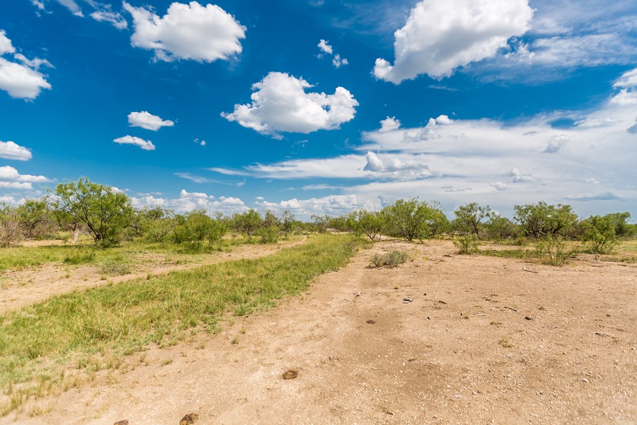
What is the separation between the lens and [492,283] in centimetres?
1027

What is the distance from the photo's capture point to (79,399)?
430cm

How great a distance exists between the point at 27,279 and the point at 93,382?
1241cm

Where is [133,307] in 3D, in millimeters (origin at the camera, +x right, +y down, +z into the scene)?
(-6138, 3157, 8859)

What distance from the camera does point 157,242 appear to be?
94.2 feet

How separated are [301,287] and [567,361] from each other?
8.06 m

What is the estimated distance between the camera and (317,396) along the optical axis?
172 inches

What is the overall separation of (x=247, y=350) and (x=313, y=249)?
16.3 m

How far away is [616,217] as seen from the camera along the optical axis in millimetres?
35375

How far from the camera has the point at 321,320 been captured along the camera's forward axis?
773cm

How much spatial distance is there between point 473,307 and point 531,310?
1397 mm

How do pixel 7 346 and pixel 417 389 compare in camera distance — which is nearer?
pixel 417 389

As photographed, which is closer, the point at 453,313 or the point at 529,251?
the point at 453,313

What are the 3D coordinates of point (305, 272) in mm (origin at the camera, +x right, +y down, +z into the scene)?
(-649, 3037, 13586)

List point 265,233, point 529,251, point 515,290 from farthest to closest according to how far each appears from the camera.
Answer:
point 265,233 → point 529,251 → point 515,290

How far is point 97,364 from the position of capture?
5238 mm

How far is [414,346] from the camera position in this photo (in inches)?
230

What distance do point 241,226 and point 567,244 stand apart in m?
44.1

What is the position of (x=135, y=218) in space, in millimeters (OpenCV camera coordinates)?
(-20371, 692, 29703)

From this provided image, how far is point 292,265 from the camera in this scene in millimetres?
15570

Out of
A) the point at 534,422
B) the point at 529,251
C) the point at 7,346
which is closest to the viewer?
the point at 534,422

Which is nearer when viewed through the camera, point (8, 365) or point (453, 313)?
point (8, 365)

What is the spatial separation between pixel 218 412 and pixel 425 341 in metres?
4.41
